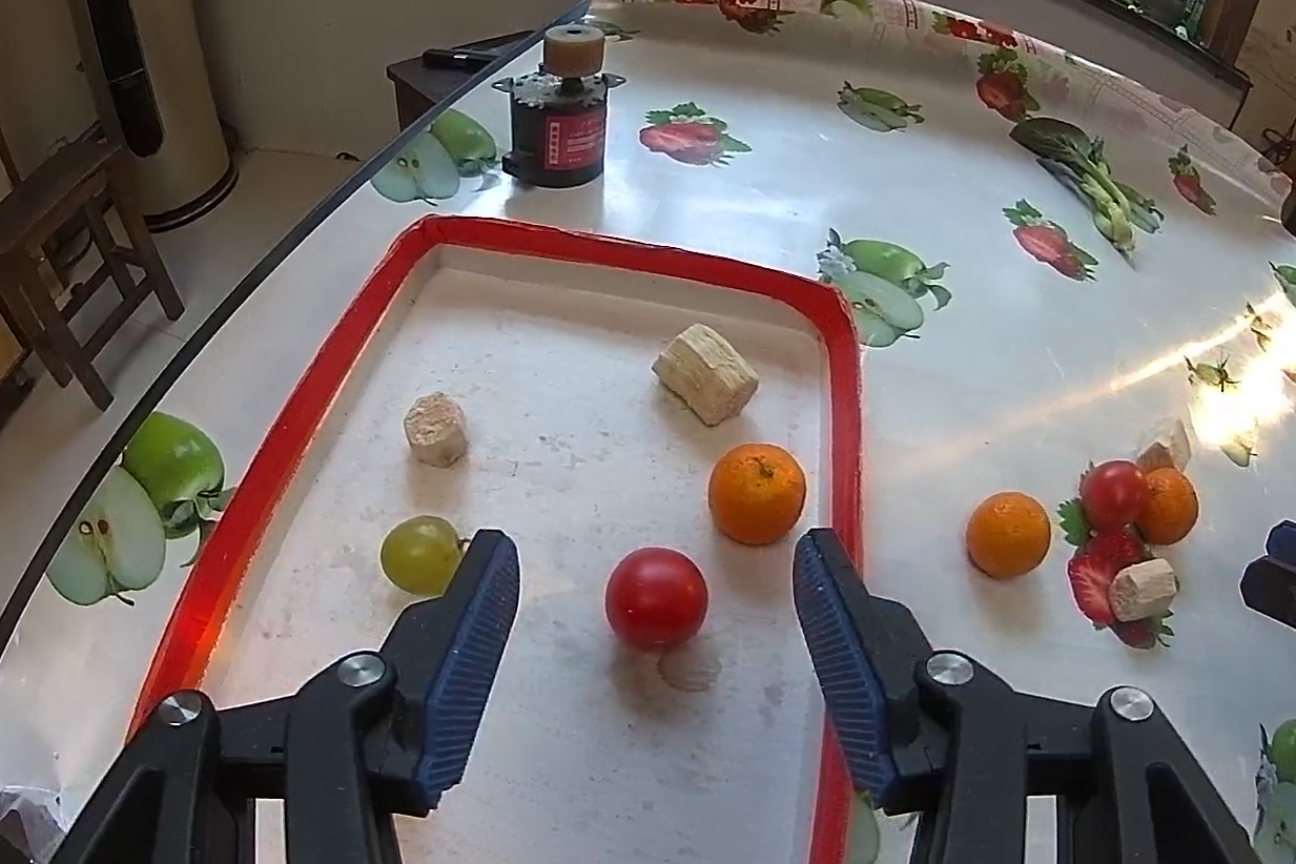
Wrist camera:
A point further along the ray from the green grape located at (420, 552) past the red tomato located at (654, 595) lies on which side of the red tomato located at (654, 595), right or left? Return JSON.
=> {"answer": "right"}
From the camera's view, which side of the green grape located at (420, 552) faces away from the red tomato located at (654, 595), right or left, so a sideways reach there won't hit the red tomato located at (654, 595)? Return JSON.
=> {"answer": "left"}
